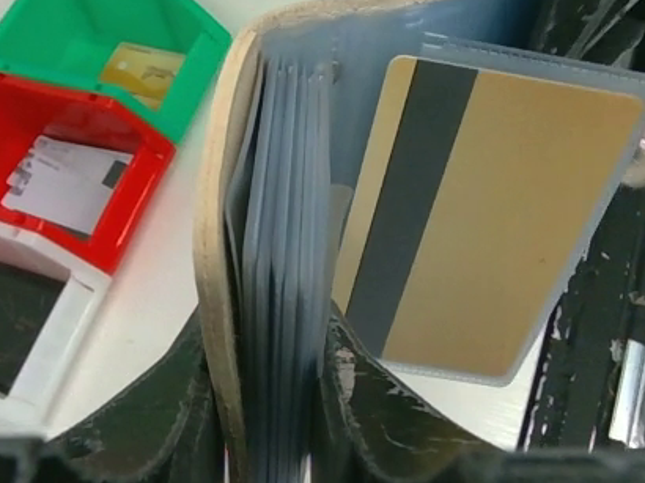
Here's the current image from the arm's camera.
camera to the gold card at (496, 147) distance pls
0.150 m
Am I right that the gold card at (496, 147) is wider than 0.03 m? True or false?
true
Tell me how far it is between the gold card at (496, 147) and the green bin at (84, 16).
0.569 m
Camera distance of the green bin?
0.638 m
